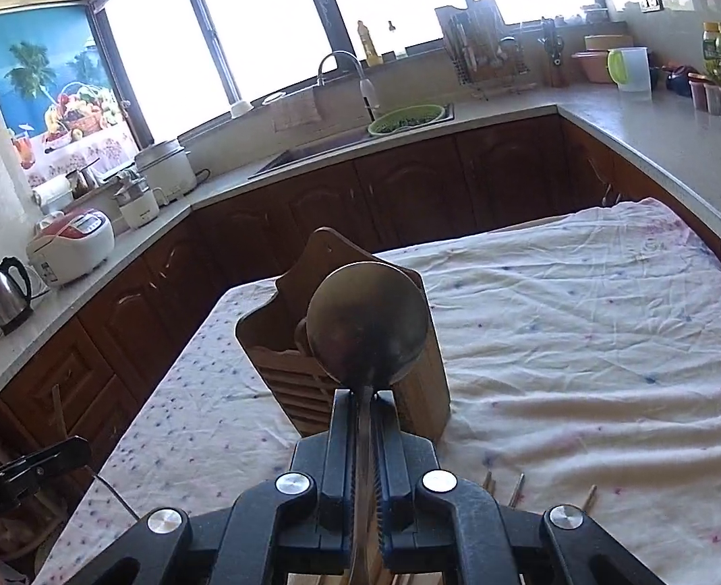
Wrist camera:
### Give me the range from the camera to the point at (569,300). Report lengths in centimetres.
42.7 cm

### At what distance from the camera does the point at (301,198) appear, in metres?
1.481 m

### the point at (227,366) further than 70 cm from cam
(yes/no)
no

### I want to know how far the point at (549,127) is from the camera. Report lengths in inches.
45.6 in

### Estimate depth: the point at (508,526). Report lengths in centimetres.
6.6 cm

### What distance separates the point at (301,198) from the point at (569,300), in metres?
1.198 m

